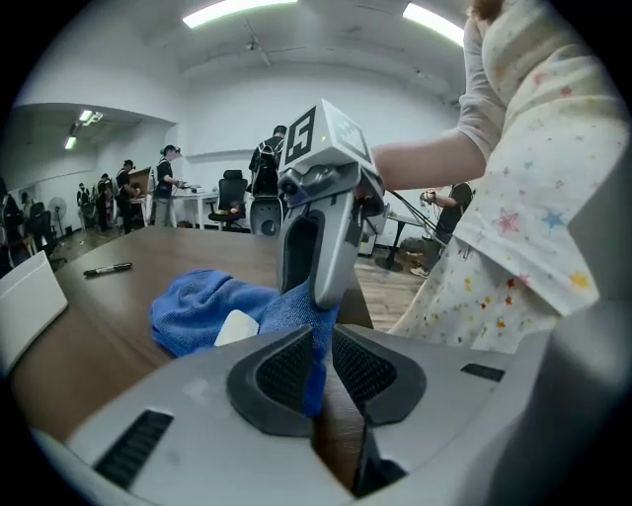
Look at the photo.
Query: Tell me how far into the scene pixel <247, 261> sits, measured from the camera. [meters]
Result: 0.28 m.
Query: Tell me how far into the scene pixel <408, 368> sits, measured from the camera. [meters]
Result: 0.05 m.
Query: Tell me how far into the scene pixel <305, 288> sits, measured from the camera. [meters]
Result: 0.13 m.
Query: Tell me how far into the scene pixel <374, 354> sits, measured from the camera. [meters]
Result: 0.06 m.
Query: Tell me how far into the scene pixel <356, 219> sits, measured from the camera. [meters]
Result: 0.13 m.
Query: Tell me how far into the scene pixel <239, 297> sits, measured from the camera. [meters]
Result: 0.15 m.
